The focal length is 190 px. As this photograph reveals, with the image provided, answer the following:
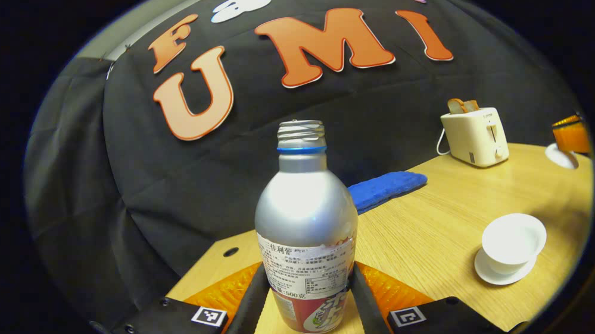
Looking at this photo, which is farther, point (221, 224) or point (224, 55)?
point (221, 224)

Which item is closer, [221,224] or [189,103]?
[189,103]

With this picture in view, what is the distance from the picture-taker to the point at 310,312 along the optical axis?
0.083 metres

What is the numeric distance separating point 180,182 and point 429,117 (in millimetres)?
793

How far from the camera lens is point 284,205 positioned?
8.1 cm

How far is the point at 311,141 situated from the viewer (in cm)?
8.5

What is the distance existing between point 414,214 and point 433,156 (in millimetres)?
341

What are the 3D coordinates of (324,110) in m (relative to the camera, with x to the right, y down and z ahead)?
(0.067, -0.163, 0.459)

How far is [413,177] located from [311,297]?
16.19 inches

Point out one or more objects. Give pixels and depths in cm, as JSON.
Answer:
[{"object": "bottle", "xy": [306, 231], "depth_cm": 7.5}, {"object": "table", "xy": [436, 237], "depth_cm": 19.9}]

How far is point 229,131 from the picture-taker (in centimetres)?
47.5

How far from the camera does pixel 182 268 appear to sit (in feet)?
1.881

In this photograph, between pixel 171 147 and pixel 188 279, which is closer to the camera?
pixel 188 279

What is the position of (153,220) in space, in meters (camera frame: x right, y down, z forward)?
(-0.537, 0.204, 0.528)

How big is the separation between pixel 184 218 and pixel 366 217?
0.557m

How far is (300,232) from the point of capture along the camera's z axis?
75 mm

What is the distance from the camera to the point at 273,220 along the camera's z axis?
0.081 metres

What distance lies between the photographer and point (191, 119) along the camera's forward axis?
0.460 meters
